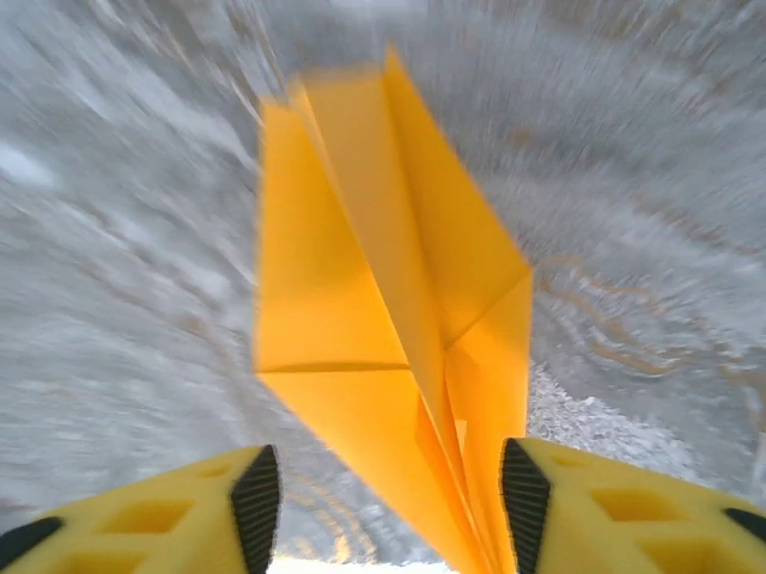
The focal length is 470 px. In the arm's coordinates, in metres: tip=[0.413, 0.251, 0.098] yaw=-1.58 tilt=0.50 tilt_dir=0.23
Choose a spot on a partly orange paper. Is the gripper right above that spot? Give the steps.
Partly orange paper: pixel (443, 370)
Where the gripper would land: (414, 399)
Error right in the picture ≈ 0.010 m
Error up in the picture ≈ 0.010 m
Picture right, in the arm's axes = (cos(yaw), sin(yaw)) = (cos(-1.58), sin(-1.58)) = (-0.009, -1.000)
Picture up, in the arm's axes = (-sin(yaw), cos(yaw)) = (1.000, -0.009)
Move = error right · picture right + error up · picture up = 0.010 · (-0.009, -1.000) + 0.010 · (1.000, -0.009) = (0.010, -0.010) m
New position = tip + move = (0.413, 0.251) + (0.010, -0.010) = (0.423, 0.241) m
Distance to move = √(0.010² + (-0.010)²) = 0.014 m
Lined up (within 0.02 m)? 0.014 < 0.02, so yes
